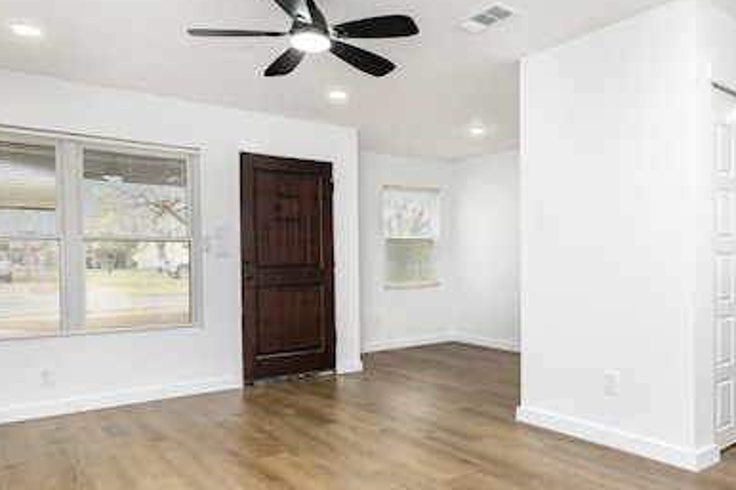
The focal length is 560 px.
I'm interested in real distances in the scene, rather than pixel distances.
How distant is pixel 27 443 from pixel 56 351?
34.9 inches

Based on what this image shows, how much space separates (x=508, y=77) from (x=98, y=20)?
2752 mm

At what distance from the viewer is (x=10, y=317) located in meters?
4.53

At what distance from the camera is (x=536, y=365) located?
3795 mm

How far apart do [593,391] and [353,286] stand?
10.3ft

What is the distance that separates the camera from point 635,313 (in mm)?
3152

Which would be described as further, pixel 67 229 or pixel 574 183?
pixel 67 229

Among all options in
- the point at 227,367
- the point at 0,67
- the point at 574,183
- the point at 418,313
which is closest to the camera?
the point at 574,183

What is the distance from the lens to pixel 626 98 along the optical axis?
324cm

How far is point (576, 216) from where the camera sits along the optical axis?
3.53m

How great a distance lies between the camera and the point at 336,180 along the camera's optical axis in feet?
19.6

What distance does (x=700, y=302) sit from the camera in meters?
2.89

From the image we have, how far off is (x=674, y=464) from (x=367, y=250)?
16.1 feet

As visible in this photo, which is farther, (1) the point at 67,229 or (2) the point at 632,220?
(1) the point at 67,229

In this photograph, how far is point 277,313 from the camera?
5541 millimetres

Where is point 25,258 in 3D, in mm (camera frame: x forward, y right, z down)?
(4616, -2543, 115)

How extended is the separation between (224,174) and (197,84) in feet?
2.87

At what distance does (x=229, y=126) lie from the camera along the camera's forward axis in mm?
5414

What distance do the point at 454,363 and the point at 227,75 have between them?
3.78m

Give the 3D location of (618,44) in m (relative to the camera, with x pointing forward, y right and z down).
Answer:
(3.29, 1.51, -1.20)

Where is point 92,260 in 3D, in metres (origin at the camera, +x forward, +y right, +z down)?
(4.86, -2.18, 0.14)

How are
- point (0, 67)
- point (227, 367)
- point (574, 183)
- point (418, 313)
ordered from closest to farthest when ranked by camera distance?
1. point (574, 183)
2. point (0, 67)
3. point (227, 367)
4. point (418, 313)

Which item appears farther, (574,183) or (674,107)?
(574,183)
